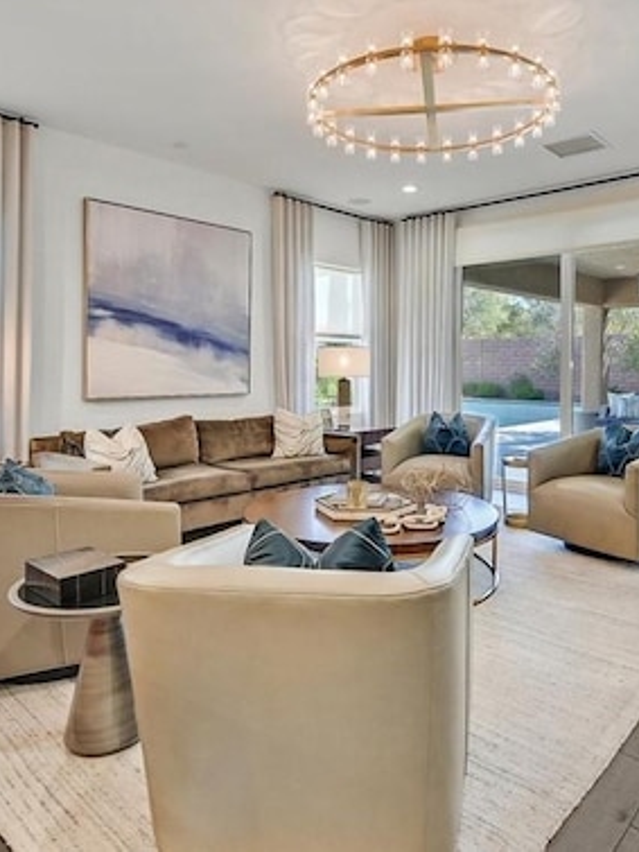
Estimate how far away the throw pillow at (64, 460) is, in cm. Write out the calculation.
Opposite edges: (31, 463), (97, 465)
Physical size ≈ 35.6 cm
Size in the image = √((97 − 31)² + (465 − 463)²) = 66 px
Focal length ≈ 630 px
Depth = focal length × physical size / size in the image = 630 × 35.6 / 66 = 339.8 cm
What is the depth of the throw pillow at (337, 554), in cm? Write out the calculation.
Opposite edges: (246, 546), (389, 546)
Physical size ≈ 34.7 cm
Size in the image = 389 − 246 = 143 px
Depth = focal length × physical size / size in the image = 630 × 34.7 / 143 = 152.9 cm
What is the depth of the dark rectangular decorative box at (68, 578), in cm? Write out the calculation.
Opposite edges: (24, 567), (125, 567)
Physical size ≈ 31.0 cm
Size in the image = 125 − 24 = 101 px
Depth = focal length × physical size / size in the image = 630 × 31.0 / 101 = 193.4 cm
